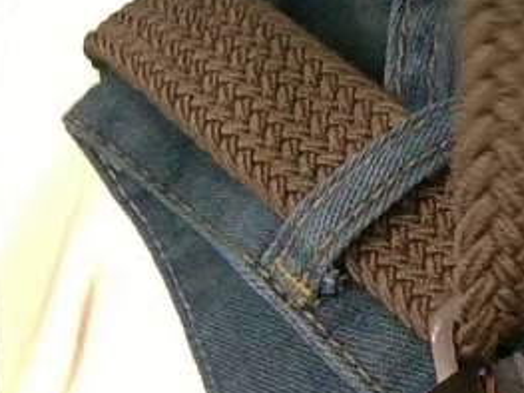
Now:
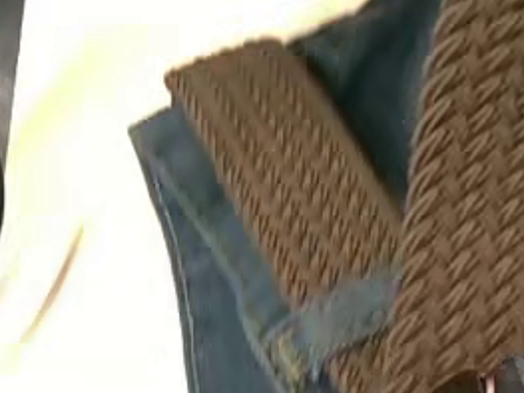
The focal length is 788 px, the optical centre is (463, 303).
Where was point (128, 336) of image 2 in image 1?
[132, 353]
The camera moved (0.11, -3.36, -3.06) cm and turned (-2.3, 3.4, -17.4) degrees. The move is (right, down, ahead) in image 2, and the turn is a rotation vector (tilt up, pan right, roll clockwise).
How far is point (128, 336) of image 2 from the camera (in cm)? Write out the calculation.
In image 1: (132, 353)
Lens distortion: small
Corrected for the turn = (132, 353) rotated by (2.3, -3.4, 17.4) degrees = (81, 211)
Parallax in y = 211 - 336 = -125 px
Pixels from centre = 211 - 303 = -92 px
Depth = (focal length · move down - pixels from centre · move ahead) / parallax = (788 · (-3.36) - (-92) · (-3.06)) / (-125) = (-2647.68 - 281.52) / (-125) = -2929.2 / (-125) = 23.4 cm
